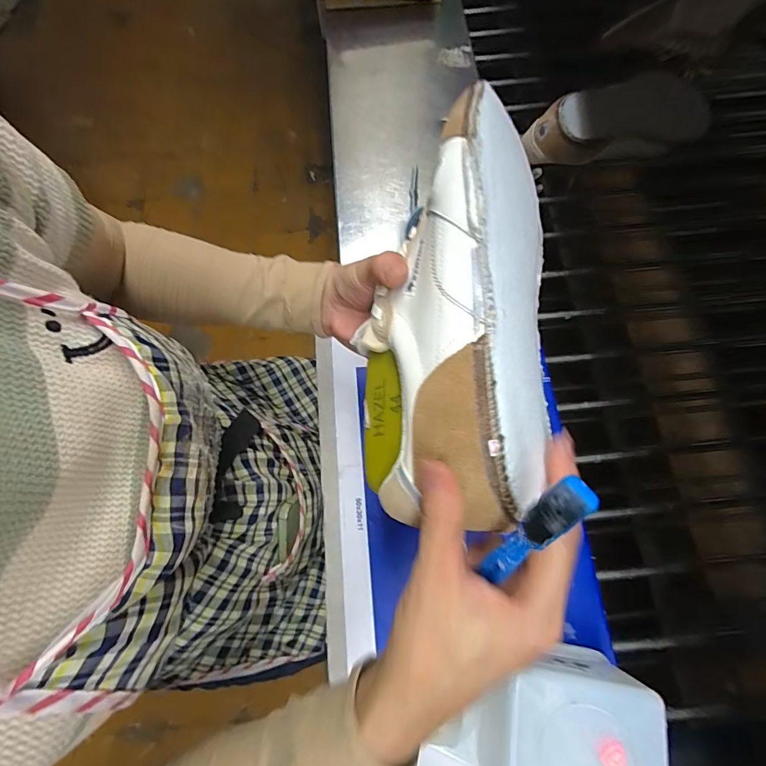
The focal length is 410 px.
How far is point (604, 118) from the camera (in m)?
0.535
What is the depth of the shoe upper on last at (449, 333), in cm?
24.3
